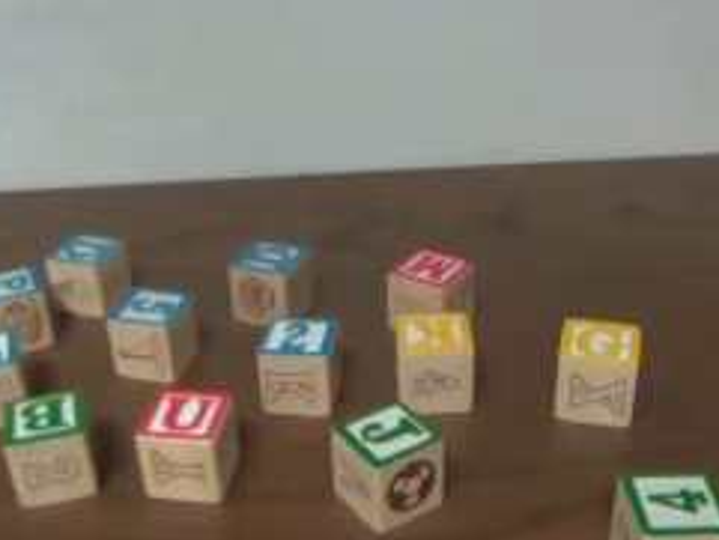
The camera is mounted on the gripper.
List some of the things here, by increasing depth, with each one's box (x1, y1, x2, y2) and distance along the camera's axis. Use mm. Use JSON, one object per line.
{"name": "wooden alphabet block", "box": [331, 406, 445, 534], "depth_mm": 332}
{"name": "wooden alphabet block", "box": [134, 388, 239, 504], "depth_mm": 352}
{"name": "wooden alphabet block", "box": [3, 391, 98, 507], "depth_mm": 358}
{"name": "wooden alphabet block", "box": [555, 319, 641, 427], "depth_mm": 376}
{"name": "wooden alphabet block", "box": [397, 313, 474, 415], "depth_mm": 389}
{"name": "wooden alphabet block", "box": [257, 316, 340, 418], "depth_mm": 392}
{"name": "wooden alphabet block", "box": [107, 286, 200, 382], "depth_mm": 421}
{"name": "wooden alphabet block", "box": [388, 251, 474, 328], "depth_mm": 435}
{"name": "wooden alphabet block", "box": [230, 242, 316, 325], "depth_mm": 451}
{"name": "wooden alphabet block", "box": [45, 233, 131, 316], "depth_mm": 473}

